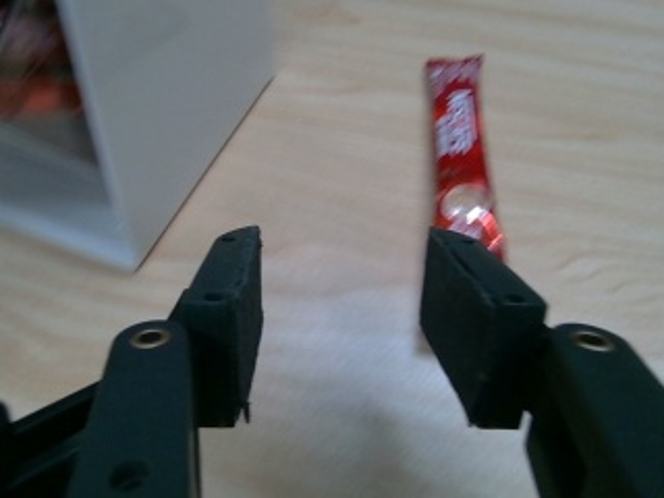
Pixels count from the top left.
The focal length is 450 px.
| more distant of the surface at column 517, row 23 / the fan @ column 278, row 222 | No fan in view. |
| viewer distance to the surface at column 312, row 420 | 0.132 m. |
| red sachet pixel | column 461, row 146 |
